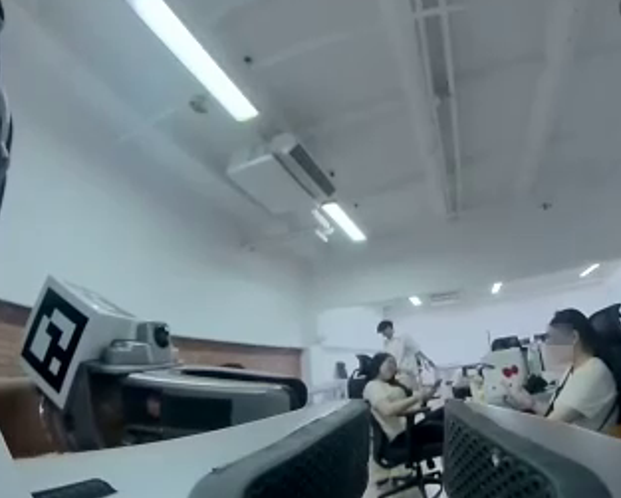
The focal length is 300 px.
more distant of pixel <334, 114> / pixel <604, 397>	pixel <334, 114>
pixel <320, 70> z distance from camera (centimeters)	236
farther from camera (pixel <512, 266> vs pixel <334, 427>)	pixel <512, 266>
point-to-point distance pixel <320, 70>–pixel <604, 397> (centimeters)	284
